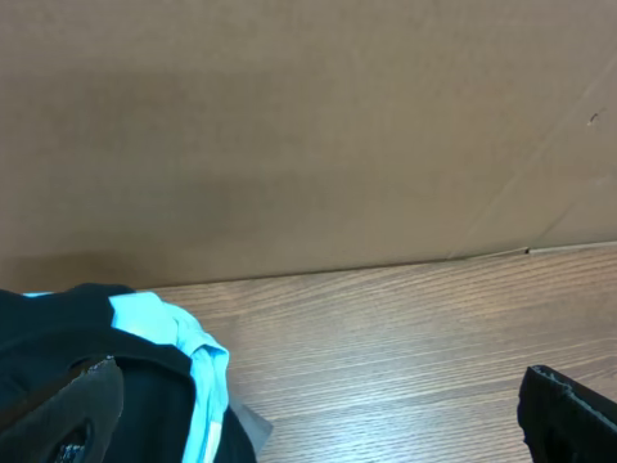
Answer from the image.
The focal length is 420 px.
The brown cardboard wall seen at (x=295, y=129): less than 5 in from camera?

no

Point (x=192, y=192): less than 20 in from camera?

yes

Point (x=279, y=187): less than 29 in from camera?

yes

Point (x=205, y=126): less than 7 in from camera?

no

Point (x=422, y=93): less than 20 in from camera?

yes

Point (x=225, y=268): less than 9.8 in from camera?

no

